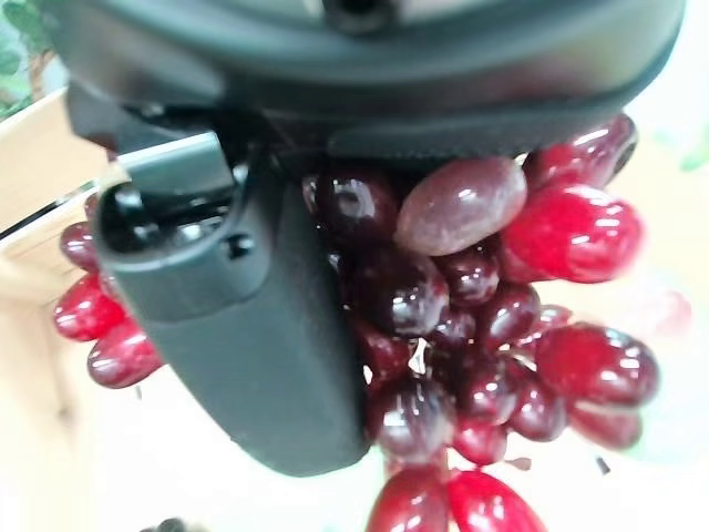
I'm trying to tell which is farther from the camera, pixel (678, 419) or pixel (557, 337). pixel (678, 419)
Could you check if pixel (469, 196) is closer to the camera than 4.7 cm? nope
So how far is pixel (133, 365) from pixel (93, 327)? I need it in cm. 1.7
the depth at pixel (511, 221)? I need it in cm. 8.5
What's the camera depth reading for pixel (69, 258)? I need it in cm. 10.1
Q: distance between pixel (469, 196) and pixel (69, 258)? I need it in cm. 11.5
